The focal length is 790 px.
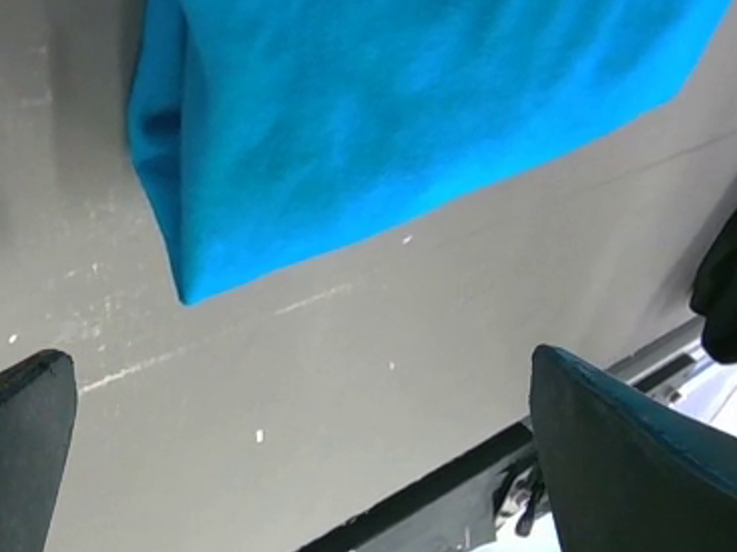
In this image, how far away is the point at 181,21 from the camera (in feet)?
0.472

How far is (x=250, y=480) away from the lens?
0.302 m

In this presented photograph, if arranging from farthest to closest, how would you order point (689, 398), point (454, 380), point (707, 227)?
1. point (689, 398)
2. point (707, 227)
3. point (454, 380)

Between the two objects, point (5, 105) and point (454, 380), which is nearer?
point (5, 105)

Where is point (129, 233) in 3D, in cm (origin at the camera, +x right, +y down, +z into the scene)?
(-5.6, -1.0, 18.0)

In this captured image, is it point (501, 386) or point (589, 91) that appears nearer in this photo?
point (589, 91)

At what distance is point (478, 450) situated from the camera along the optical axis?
0.476 meters

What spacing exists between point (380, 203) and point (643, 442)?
82mm

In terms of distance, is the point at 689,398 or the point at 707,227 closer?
the point at 707,227

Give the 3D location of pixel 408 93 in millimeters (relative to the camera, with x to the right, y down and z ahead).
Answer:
(8, -37, 160)

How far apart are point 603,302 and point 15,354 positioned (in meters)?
0.318

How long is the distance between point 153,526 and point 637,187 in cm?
24.5

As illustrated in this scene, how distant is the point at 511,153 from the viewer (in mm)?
191

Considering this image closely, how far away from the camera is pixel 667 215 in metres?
0.400

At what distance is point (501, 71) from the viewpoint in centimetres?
17.4

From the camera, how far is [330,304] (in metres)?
0.256

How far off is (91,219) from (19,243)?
0.054 ft

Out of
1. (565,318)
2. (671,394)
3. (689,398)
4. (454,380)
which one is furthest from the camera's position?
(689,398)

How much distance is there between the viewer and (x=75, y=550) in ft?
0.833

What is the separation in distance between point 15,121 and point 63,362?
4.7cm

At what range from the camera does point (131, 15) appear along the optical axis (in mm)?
145

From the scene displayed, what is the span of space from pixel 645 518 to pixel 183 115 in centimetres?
9.7

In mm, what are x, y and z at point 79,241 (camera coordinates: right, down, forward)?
(-65, -8, 172)
